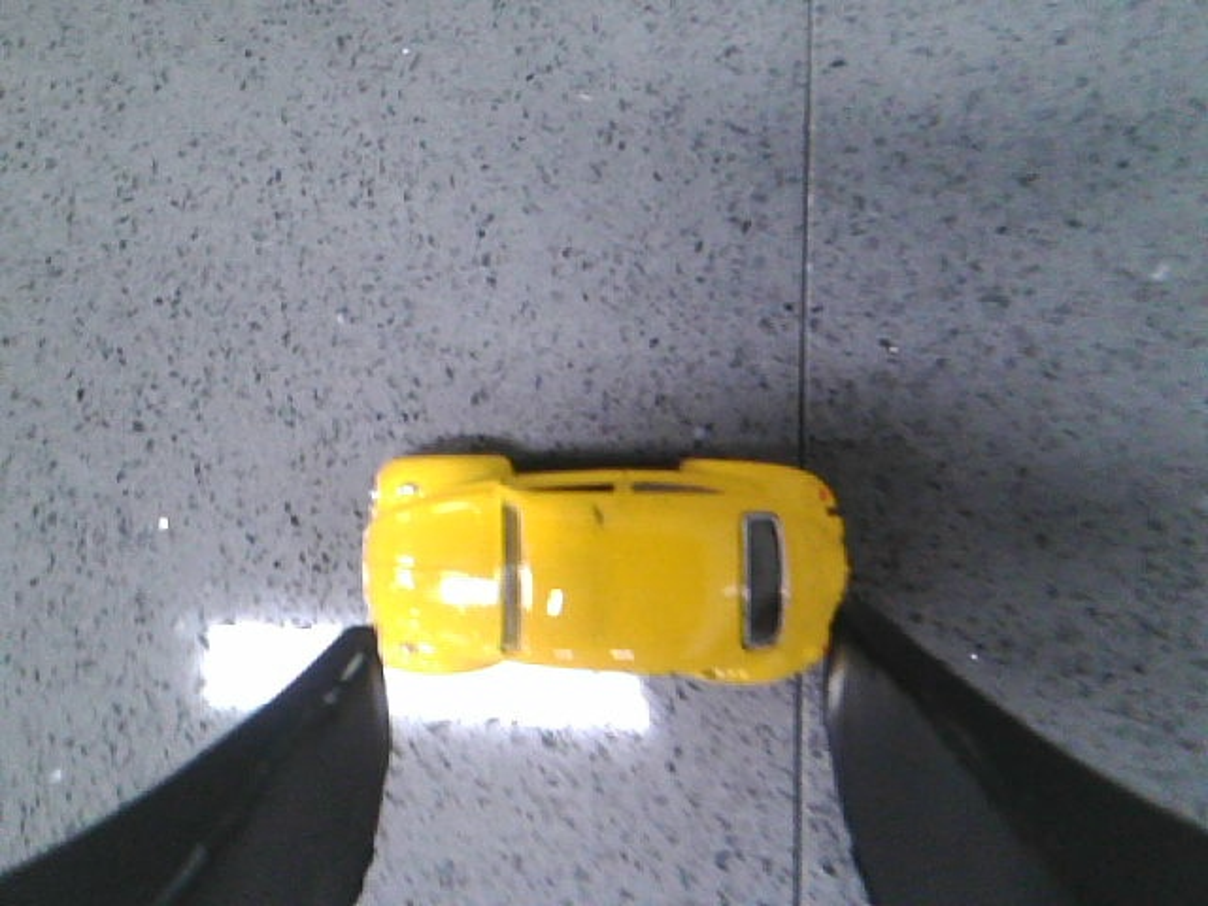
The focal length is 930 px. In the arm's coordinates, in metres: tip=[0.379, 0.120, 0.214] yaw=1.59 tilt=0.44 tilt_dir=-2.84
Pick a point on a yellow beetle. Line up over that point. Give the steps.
Yellow beetle: at (703, 567)
Where the gripper would land: (662, 617)
Error right in the image: about 0.008 m
Error up in the image: about 0.009 m
Image right, in the arm's axes = (cos(yaw), sin(yaw)) = (cos(1.59), sin(1.59)) = (-0.019, 1.000)
Image up, in the arm's axes = (-sin(yaw), cos(yaw)) = (-1.000, -0.019)
Move = error right * image right + error up * image up = 0.008 * (-0.019, 1.000) + 0.009 * (-1.000, -0.019) = (-0.009, 0.008) m
Goal = tip + move = (0.379, 0.120) + (-0.009, 0.008) = (0.370, 0.128) m
Distance to move = sqrt((-0.009)^2 + 0.008^2) = 0.012 m
Already lined up (within 0.02 m)? 0.012 < 0.02, so yes
